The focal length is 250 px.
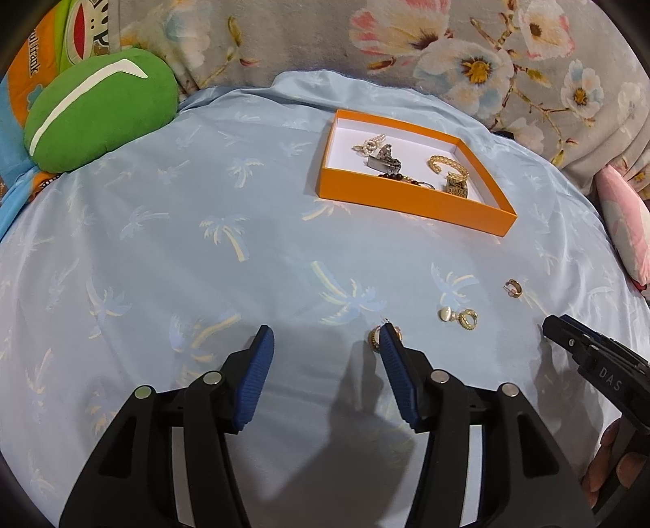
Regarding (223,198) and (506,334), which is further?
(223,198)

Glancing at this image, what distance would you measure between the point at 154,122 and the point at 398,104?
44.7 cm

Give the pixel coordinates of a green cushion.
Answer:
(98, 110)

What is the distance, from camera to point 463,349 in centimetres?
13.5

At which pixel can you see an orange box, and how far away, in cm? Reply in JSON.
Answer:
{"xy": [410, 205], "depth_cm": 21.5}

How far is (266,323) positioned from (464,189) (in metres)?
0.252

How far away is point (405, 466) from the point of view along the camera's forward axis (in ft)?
0.290

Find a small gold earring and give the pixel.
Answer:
[375,338]

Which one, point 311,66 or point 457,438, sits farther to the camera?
point 311,66

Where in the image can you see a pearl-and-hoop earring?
[459, 317]

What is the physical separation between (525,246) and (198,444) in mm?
324

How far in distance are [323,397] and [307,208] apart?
14.9 cm

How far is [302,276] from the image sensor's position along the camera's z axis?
0.526ft

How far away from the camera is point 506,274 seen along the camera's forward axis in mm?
186

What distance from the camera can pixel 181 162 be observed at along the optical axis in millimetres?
244

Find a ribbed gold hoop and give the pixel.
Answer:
(514, 287)

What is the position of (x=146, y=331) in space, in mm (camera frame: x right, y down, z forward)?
(-106, 40, 117)

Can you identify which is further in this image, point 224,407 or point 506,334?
point 506,334

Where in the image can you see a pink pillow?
(624,228)

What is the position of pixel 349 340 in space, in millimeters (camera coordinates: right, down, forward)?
(14, 42, 135)

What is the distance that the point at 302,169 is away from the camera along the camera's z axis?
0.828 ft

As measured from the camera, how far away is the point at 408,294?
160 mm

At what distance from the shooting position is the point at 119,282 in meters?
0.134
